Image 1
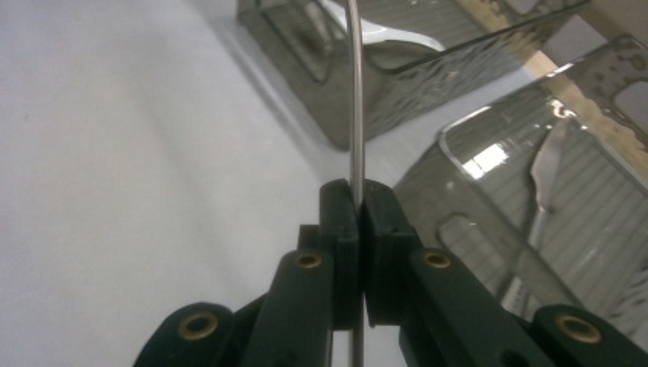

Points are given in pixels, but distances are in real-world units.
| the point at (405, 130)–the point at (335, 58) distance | 9.7cm |
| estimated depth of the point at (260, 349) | 4.8cm |
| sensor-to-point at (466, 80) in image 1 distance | 26.2cm |
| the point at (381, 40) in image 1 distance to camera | 28.0cm |
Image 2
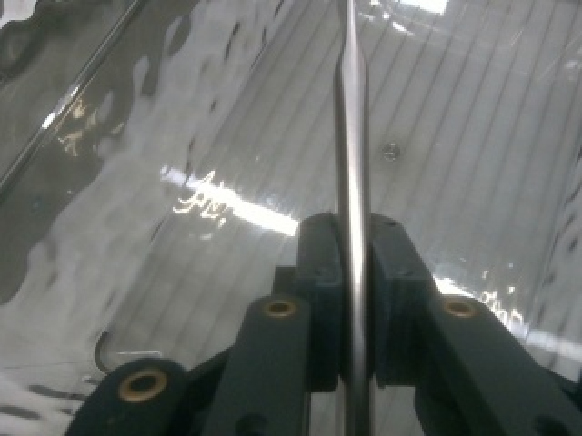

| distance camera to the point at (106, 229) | 17.2cm |
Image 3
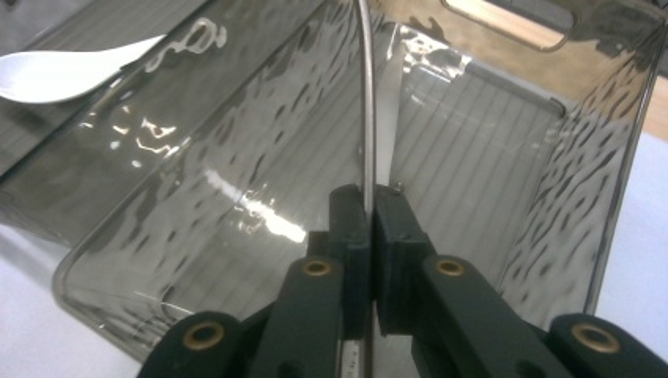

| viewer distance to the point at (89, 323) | 10.2cm |
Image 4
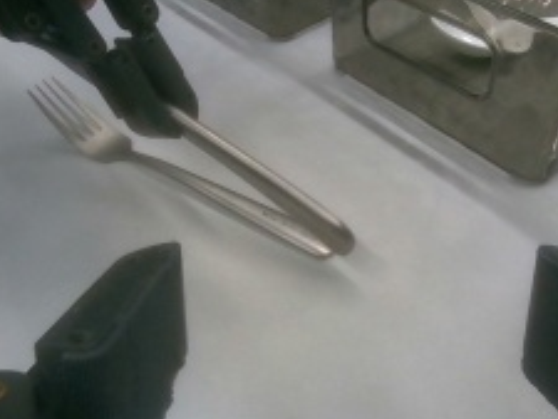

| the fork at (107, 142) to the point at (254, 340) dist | 15.6cm |
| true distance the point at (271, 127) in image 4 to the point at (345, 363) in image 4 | 14.9cm |
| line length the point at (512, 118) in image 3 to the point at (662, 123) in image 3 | 11.1cm |
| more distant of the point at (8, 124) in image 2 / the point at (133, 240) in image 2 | The point at (133, 240) in image 2 |
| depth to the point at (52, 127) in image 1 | 18.8cm |
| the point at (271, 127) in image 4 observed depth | 30.0cm |
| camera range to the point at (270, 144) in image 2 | 17.8cm |
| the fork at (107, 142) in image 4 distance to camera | 30.4cm |
